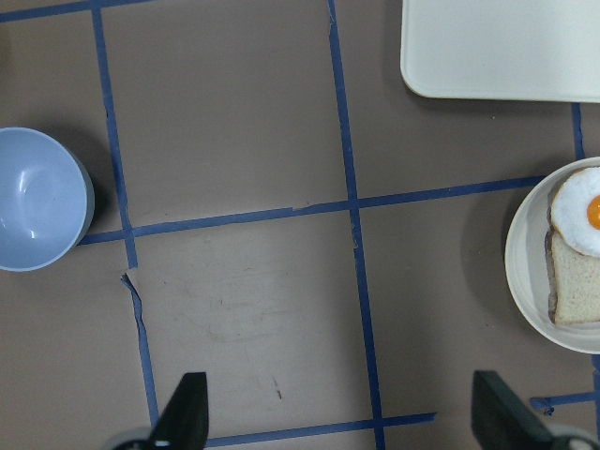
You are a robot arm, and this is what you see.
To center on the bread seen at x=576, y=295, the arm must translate right.
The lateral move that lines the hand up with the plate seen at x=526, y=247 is 22 centimeters to the right.
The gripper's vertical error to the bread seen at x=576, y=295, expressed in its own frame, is 4 centimeters down.
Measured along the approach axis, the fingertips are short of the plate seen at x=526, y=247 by 29 centimeters.
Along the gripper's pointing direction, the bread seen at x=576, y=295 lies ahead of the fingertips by 28 centimeters.
